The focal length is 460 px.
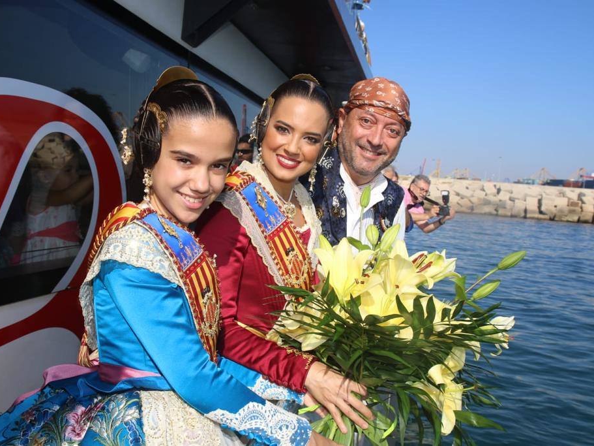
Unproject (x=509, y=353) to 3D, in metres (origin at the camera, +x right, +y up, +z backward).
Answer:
(2.89, -1.77, -6.25)

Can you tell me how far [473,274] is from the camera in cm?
1060

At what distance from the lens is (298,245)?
1.82 meters

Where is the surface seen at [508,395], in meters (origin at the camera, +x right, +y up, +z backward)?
(2.28, -1.86, -4.98)

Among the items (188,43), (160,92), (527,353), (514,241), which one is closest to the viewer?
(160,92)

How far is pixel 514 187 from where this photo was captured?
117 feet

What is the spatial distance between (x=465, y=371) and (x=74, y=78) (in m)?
2.06

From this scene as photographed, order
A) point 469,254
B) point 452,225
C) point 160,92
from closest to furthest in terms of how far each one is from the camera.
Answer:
point 160,92, point 469,254, point 452,225

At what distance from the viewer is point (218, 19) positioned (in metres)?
3.37

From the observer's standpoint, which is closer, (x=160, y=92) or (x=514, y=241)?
(x=160, y=92)

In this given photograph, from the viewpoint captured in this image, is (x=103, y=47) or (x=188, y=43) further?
(x=188, y=43)

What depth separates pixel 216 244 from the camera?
1.61 m

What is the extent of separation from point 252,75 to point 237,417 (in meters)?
4.53

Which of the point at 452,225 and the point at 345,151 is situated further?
the point at 452,225

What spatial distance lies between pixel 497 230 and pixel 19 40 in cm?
2274

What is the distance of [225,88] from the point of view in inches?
176

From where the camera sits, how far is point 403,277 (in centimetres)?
144

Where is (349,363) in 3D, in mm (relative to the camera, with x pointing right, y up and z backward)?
(151, -401, -1325)

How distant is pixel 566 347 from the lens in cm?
662

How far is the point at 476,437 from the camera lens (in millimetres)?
4204

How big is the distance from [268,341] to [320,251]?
355mm

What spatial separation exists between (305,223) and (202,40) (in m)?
2.09

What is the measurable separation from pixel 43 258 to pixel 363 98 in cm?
172
